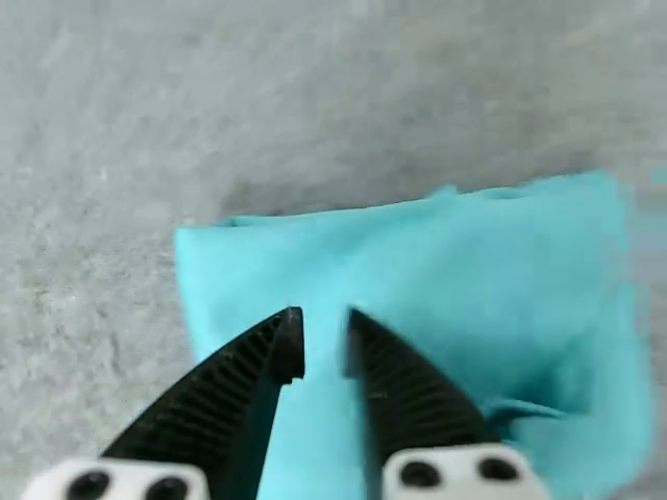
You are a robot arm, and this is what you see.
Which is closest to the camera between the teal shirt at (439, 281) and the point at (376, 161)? The teal shirt at (439, 281).
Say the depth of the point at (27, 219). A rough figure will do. 185mm.
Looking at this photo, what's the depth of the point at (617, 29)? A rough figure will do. 186mm.
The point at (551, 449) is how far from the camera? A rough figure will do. 156mm.
